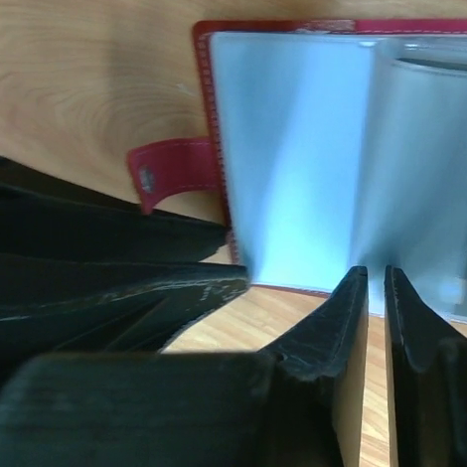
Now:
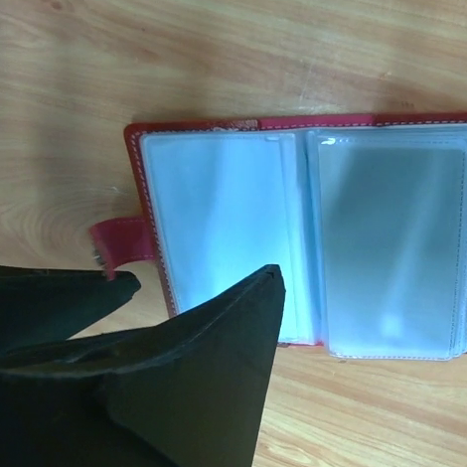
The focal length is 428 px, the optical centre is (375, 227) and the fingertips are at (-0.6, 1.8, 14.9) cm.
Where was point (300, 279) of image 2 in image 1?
[365, 227]
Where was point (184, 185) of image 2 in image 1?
[255, 100]
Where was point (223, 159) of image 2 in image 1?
[303, 69]
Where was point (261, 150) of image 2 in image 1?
[350, 60]
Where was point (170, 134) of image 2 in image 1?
[245, 35]
